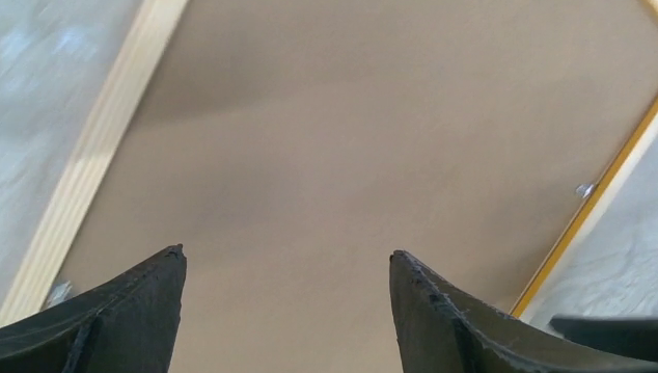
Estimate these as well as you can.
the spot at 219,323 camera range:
255 millimetres.
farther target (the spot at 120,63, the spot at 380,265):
The spot at 380,265.
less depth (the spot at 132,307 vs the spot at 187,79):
The spot at 132,307.
